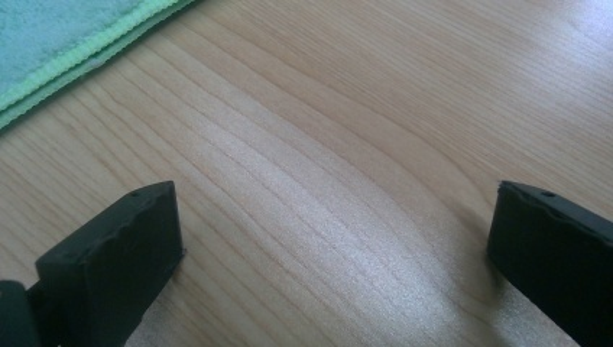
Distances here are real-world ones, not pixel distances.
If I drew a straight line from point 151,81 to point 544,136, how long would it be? 15.3 centimeters.
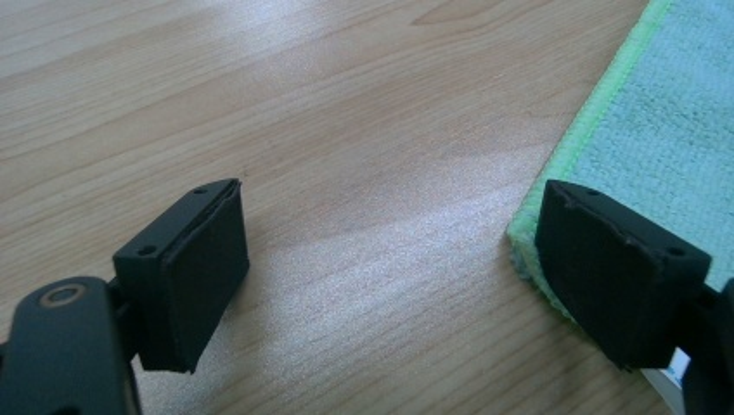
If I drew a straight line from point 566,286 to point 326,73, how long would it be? 9.9 centimeters.
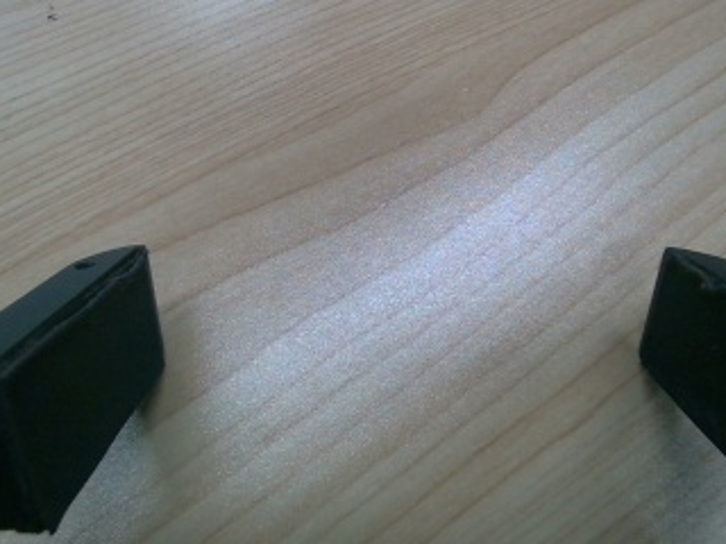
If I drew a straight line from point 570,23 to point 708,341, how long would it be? 9.8 centimeters.
